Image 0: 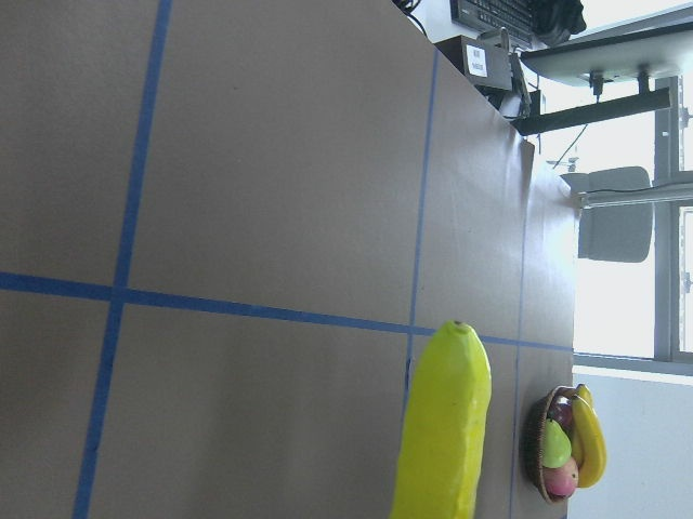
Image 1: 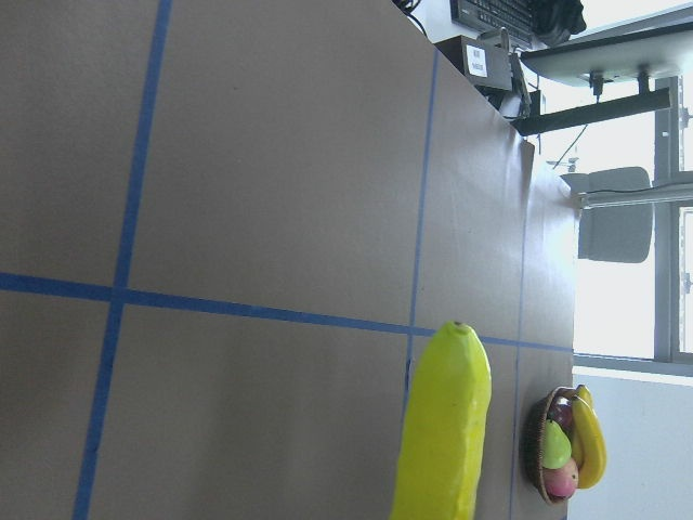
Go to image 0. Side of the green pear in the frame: right.
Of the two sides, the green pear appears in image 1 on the right.
